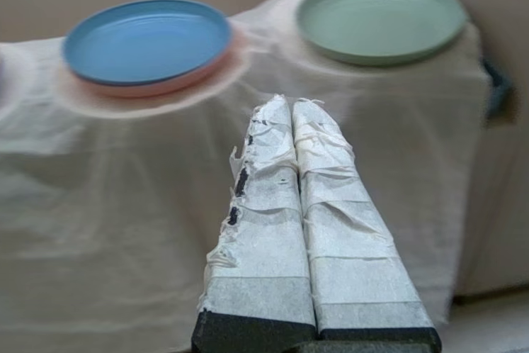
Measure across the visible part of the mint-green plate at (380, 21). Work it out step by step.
True size ≈ 19.6 cm
Opposite edges: (297, 21), (466, 21)
Apparent size = 466 - 297 = 169 px
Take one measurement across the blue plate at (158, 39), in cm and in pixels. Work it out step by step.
True size ≈ 19.3 cm
Opposite edges: (64, 58), (229, 25)
Apparent size = sqrt((229 - 64)^2 + (58 - 25)^2) = 168 px
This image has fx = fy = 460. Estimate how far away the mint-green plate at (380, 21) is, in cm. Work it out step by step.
Depth = focal length * true size / apparent size = 460 * 19.6 / 169 = 53.3 cm
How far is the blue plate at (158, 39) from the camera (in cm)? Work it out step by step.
Depth = focal length * true size / apparent size = 460 * 19.3 / 168 = 52.8 cm
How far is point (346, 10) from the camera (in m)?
0.596
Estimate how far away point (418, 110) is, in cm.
49.3
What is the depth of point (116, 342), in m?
0.486
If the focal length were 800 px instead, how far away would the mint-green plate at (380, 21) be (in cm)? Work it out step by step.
Depth = focal length * true size / apparent size = 800 * 19.6 / 169 = 92.8 cm
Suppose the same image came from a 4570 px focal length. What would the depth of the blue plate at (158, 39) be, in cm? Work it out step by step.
Depth = focal length * true size / apparent size = 4570 * 19.3 / 168 = 525.0 cm
